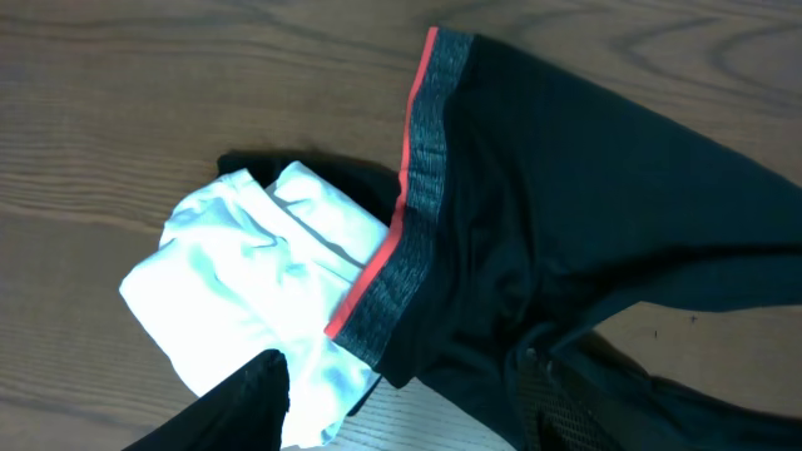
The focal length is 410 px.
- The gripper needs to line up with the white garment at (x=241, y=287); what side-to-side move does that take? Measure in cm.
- 13.1 cm to the left
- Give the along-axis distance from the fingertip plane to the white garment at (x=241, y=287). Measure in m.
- 0.201 m
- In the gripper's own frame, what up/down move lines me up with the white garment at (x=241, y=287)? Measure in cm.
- 11.7 cm down
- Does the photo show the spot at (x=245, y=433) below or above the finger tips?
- below
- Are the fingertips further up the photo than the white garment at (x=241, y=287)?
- no
